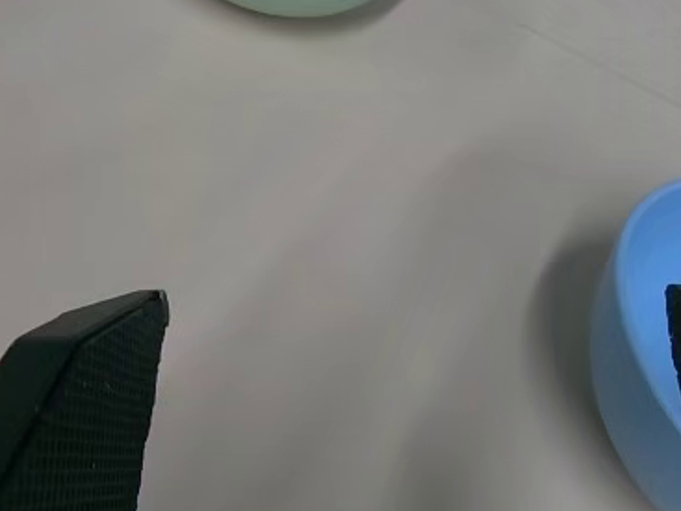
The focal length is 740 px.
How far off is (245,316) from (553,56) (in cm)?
22.9

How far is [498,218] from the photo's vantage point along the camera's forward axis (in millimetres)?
280

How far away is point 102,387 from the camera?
81 millimetres

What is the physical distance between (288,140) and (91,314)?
196 millimetres

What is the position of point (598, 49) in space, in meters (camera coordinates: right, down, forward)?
(0.137, -0.110, 0.382)

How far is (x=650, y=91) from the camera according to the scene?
370mm

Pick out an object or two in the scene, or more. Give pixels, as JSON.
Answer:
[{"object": "blue bowl", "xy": [652, 329]}]

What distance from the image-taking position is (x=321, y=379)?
0.715ft

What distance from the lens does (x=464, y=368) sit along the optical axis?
0.762ft

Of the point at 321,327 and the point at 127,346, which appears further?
the point at 321,327

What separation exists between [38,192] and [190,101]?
69 mm

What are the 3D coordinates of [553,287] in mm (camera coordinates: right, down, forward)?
(77, 11, 263)

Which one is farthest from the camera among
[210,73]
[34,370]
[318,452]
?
[210,73]

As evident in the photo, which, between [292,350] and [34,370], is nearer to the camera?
[34,370]

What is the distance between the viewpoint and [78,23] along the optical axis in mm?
287

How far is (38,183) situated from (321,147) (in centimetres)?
10.2

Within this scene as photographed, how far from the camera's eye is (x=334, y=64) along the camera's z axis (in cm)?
31.2

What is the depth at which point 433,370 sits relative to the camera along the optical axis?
0.23 m
